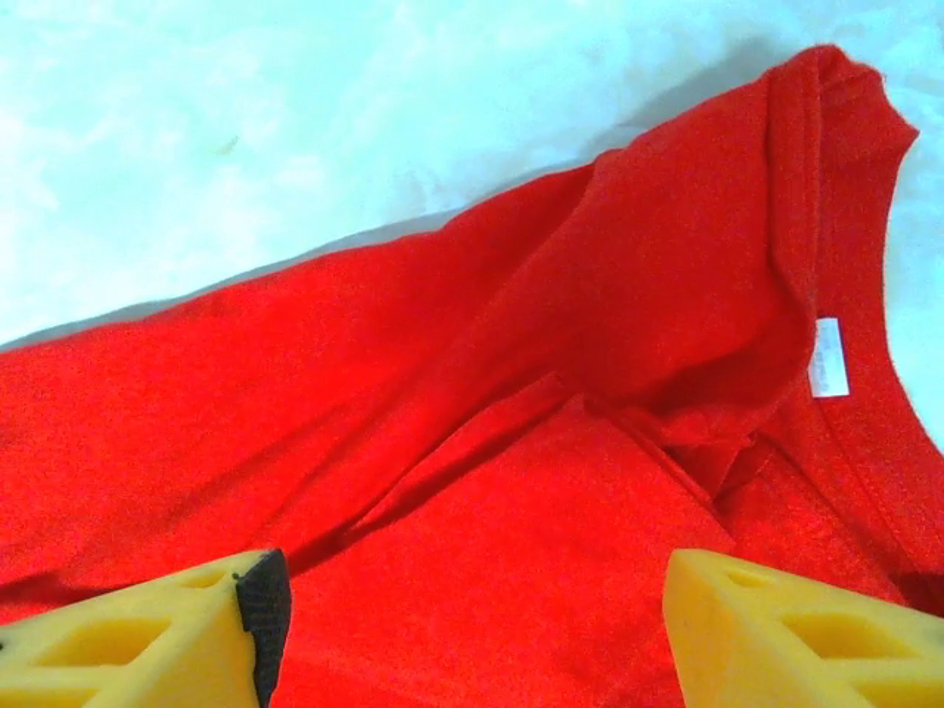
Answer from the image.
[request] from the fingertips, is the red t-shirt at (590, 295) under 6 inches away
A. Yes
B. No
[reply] A
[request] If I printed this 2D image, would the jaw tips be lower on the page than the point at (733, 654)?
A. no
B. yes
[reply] A
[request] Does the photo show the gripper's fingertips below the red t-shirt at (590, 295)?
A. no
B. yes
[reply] B
